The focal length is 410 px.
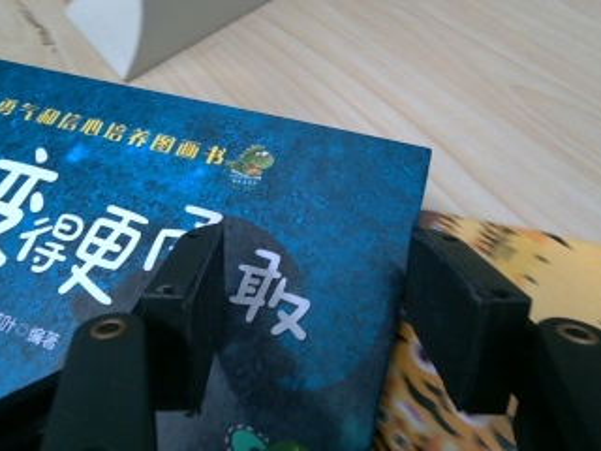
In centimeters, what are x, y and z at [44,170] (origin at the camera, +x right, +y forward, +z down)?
(-8.3, 12.6, -1.8)

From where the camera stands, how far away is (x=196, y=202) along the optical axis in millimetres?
117

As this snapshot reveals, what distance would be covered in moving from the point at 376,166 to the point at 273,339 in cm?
6.1

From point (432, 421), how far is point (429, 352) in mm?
29

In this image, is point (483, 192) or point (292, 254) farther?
point (483, 192)

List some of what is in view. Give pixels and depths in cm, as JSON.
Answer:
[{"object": "orange patterned book", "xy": [534, 254], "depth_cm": 12.4}, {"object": "blue book", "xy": [113, 188], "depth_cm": 12.2}]

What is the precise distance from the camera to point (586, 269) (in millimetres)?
122

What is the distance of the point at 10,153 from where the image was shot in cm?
13.1

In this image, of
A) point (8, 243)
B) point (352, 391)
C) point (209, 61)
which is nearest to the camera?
point (352, 391)

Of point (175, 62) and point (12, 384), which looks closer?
point (12, 384)

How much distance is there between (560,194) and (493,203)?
0.088 feet

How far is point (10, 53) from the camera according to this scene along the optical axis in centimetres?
22.2

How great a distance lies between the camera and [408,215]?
0.363ft

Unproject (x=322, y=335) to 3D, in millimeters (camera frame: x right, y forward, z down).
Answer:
(5, 93, 25)

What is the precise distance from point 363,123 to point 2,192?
143 mm

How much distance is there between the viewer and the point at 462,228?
121 mm

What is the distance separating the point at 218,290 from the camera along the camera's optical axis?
89mm

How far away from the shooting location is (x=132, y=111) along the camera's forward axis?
14.9 centimetres
